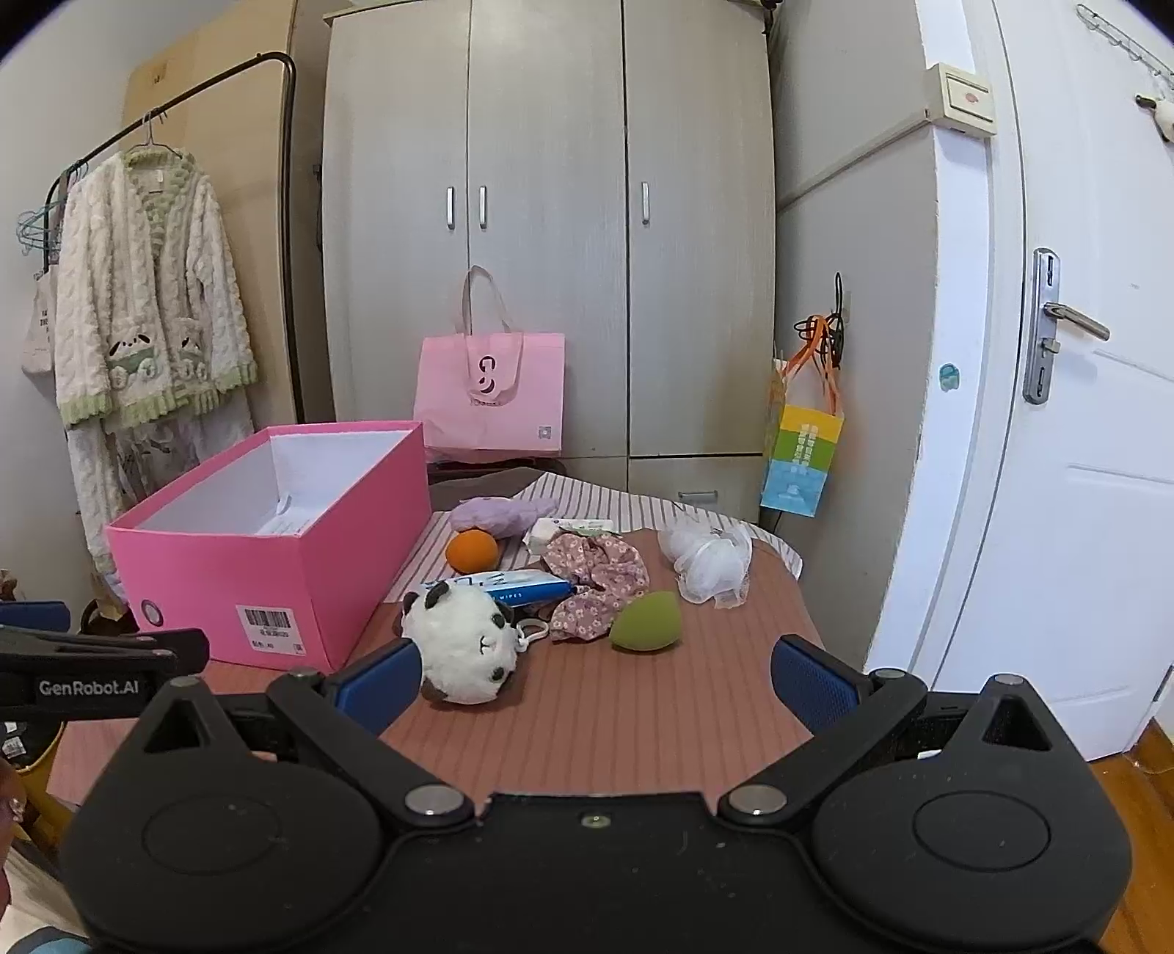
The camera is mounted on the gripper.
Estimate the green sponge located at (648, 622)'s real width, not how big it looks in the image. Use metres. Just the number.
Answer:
0.050
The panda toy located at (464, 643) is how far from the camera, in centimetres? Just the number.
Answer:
30.8
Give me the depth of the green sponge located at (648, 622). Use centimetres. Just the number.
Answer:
38.0
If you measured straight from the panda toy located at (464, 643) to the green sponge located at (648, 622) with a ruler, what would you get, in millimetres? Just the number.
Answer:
134
